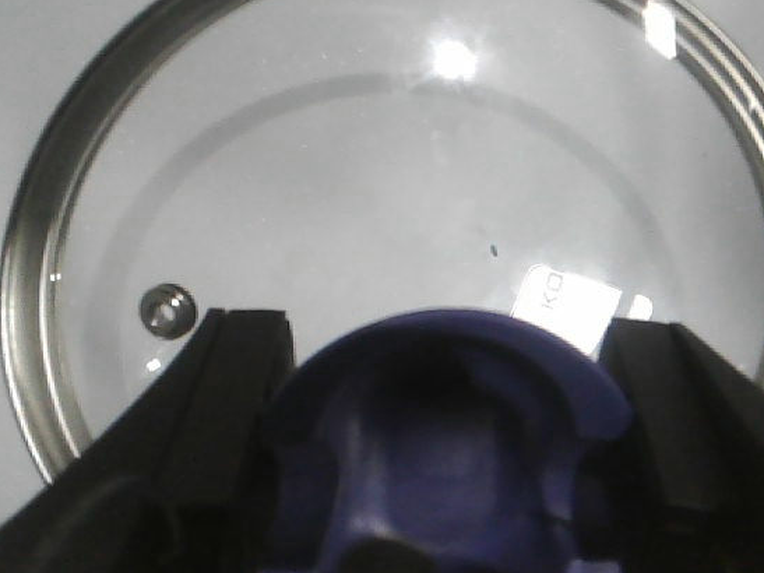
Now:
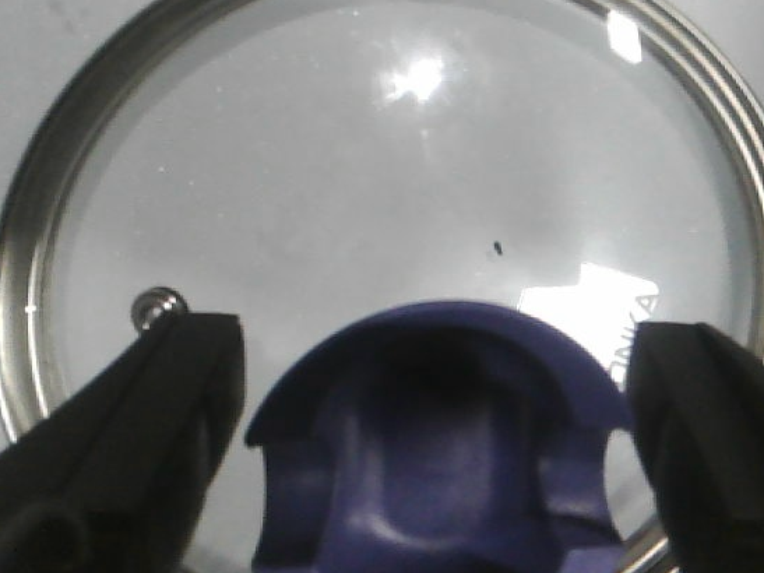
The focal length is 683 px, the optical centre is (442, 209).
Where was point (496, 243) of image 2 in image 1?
[492, 246]
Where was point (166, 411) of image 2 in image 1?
on the gripper
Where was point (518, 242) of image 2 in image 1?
[507, 251]
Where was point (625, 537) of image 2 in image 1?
hidden
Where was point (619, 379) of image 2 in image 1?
hidden
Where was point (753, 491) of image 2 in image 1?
on the gripper
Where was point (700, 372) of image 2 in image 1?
on the gripper
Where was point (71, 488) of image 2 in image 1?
on the gripper
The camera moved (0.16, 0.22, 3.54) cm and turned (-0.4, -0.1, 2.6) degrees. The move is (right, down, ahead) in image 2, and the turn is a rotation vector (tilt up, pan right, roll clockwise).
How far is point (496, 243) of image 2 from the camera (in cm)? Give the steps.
Match in image 1: (492, 246)
Lens distortion: small
Corrected for the turn = (492, 246) rotated by (0.4, 0.1, -2.6) degrees = (495, 239)
Shift in y = 239 - 243 = -4 px, too small to triangulate
Estimated depth ≈ 15.9 cm
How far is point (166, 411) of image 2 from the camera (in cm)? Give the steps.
Match in image 1: it moves with the camera, so can't triangulate
Estimated depth ≈ 8.2 cm
